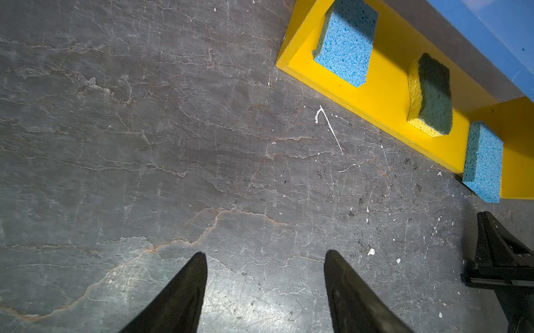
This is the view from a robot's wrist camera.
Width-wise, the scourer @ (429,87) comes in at 6.5 cm.
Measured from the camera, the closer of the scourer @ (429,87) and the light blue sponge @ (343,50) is the light blue sponge.
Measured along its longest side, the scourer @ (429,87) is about 11.7 cm.
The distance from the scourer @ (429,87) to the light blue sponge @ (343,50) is 15.5 cm.
